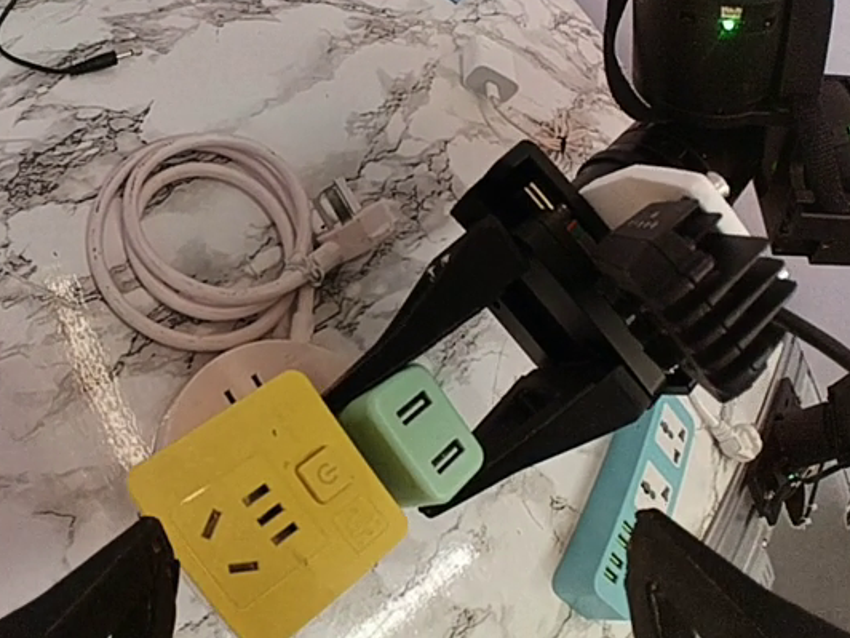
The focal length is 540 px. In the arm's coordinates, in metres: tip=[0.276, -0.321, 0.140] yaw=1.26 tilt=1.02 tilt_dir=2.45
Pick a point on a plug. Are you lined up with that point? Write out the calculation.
Plug: at (405, 424)
Where the gripper would land, going straight down: (311, 546)
Offset right in the picture ≈ 0.024 m
Offset up in the picture ≈ 0.035 m
Picture right, in the arm's axes = (cos(yaw), sin(yaw)) = (cos(1.26), sin(1.26)) = (0.306, 0.952)
Picture up, in the arm's axes = (-sin(yaw), cos(yaw)) = (-0.952, 0.306)
Move = offset right × picture right + offset up × picture up = 0.024 × (0.306, 0.952) + 0.035 × (-0.952, 0.306) = (-0.026, 0.034) m
Target = tip + move = (0.276, -0.321) + (-0.026, 0.034) = (0.250, -0.287) m
Length of the move = √((-0.026)² + 0.034²) = 0.043 m
Lined up (within 0.02 m)? 0.043 ≥ 0.02, so no
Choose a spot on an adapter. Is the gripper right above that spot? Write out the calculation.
Adapter: at (269, 504)
Where the gripper would land, going straight down: (311, 546)
Offset right in the picture ≈ -0.012 m
Offset up in the picture ≈ 0.011 m
Picture right, in the arm's axes = (cos(yaw), sin(yaw)) = (cos(1.26), sin(1.26)) = (0.306, 0.952)
Picture up, in the arm's axes = (-sin(yaw), cos(yaw)) = (-0.952, 0.306)
Move = offset right × picture right + offset up × picture up = -0.012 × (0.306, 0.952) + 0.011 × (-0.952, 0.306) = (-0.014, -0.008) m
Target = tip + move = (0.276, -0.321) + (-0.014, -0.008) = (0.262, -0.329) m
Length of the move = √((-0.014)² + (-0.008)²) = 0.016 m
Lined up (within 0.02 m)? 0.016 < 0.02, so yes
